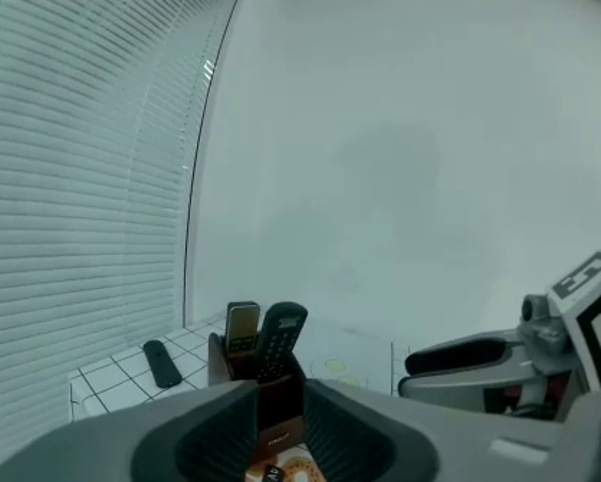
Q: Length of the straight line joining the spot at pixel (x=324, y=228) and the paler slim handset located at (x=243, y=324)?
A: About 49.9 cm.
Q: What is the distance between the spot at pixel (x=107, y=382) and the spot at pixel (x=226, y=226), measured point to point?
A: About 51.8 cm.
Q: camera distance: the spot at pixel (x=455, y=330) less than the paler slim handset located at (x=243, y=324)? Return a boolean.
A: False
